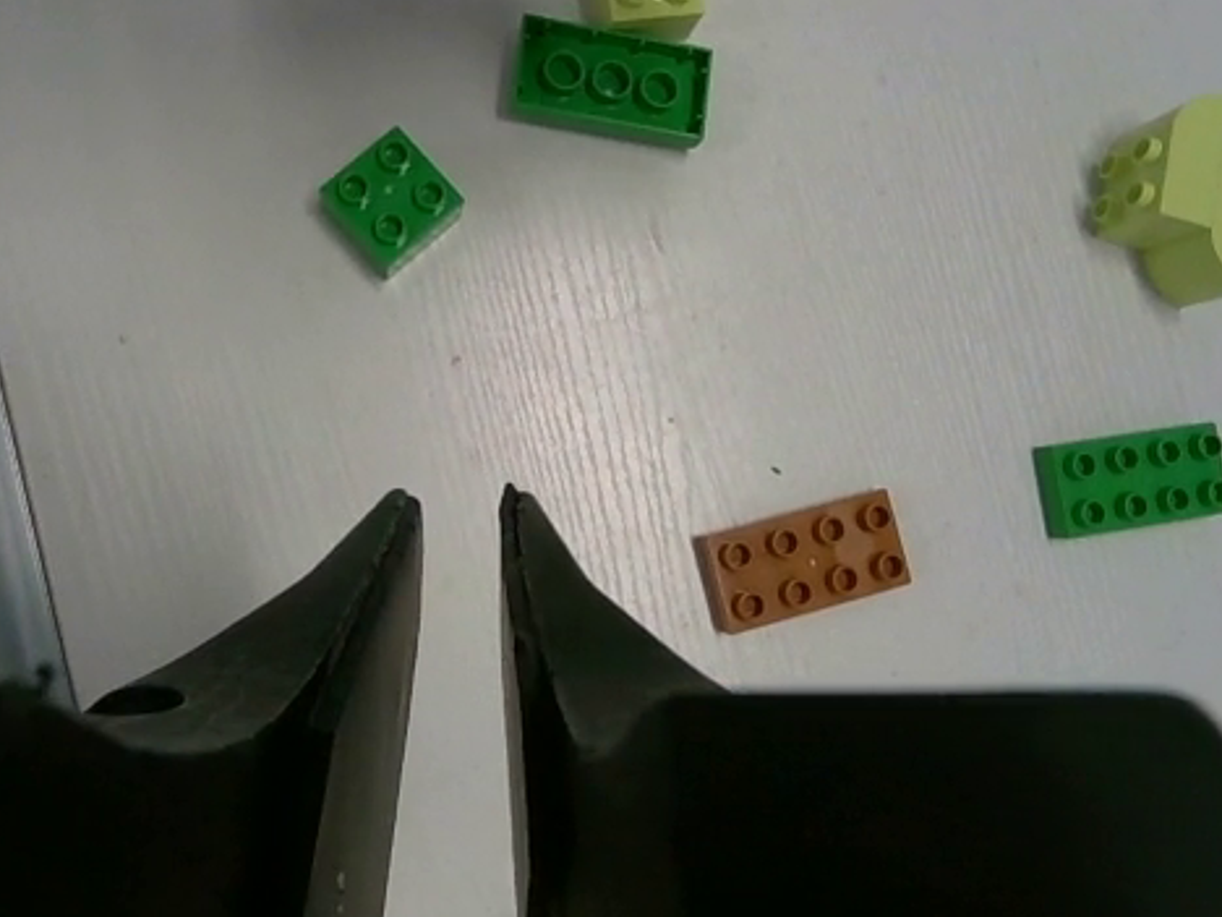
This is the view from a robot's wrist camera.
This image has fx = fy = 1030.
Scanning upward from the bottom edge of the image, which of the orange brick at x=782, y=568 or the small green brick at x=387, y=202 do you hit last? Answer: the small green brick
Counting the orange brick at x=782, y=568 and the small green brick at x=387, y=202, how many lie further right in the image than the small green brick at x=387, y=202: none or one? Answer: one
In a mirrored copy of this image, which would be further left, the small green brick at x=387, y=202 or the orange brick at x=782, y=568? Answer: the orange brick
